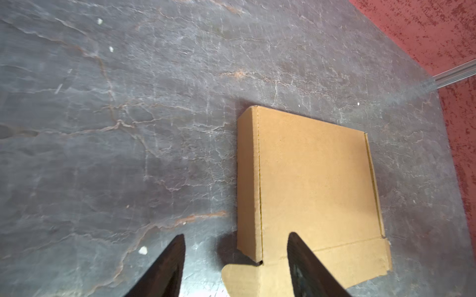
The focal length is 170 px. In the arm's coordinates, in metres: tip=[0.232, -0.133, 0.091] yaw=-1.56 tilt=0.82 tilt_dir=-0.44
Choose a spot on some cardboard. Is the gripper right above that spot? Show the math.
Cardboard: at (308, 186)
Where the gripper would land: (198, 222)
Offset right in the image ≈ 0.110 m
Offset up in the image ≈ 0.032 m
Image right, in the arm's axes = (cos(yaw), sin(yaw)) = (cos(-1.56), sin(-1.56)) = (0.011, -1.000)
Image up, in the arm's axes = (-sin(yaw), cos(yaw)) = (1.000, 0.011)
Move = offset right × image right + offset up × image up = 0.110 × (0.011, -1.000) + 0.032 × (1.000, 0.011) = (0.033, -0.110) m
New position = tip + move = (0.232, -0.133) + (0.033, -0.110) = (0.265, -0.243) m
Length of the move = √(0.033² + (-0.110)²) = 0.115 m
Lined up (within 0.02 m)? 0.115 ≥ 0.02, so no
